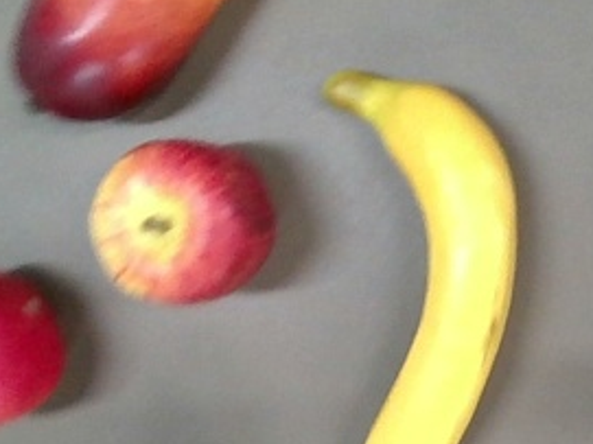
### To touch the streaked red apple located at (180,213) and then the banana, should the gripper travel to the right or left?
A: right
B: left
A

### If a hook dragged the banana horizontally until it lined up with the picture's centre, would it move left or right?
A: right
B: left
B

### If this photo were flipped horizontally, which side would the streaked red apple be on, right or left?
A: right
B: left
A

